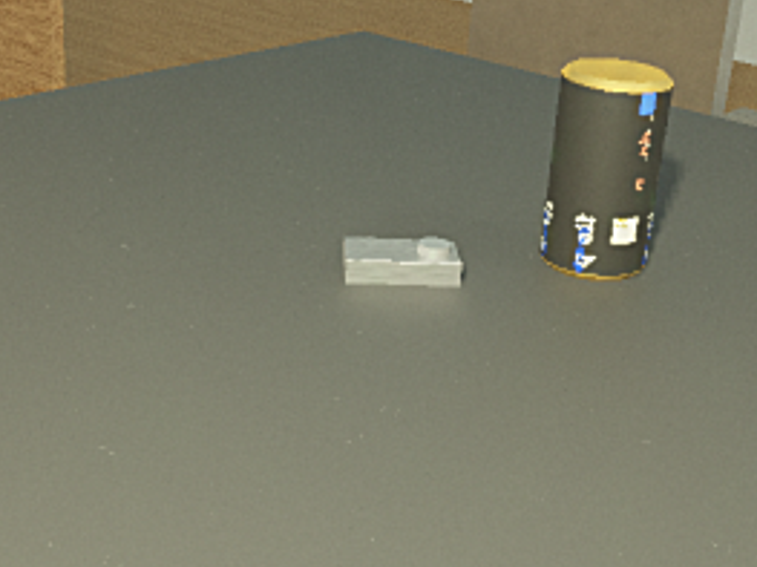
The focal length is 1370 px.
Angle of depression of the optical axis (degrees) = 22
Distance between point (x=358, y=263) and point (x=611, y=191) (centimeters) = 15
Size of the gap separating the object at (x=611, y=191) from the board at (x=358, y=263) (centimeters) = 6
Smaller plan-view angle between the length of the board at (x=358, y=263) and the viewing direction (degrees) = 84
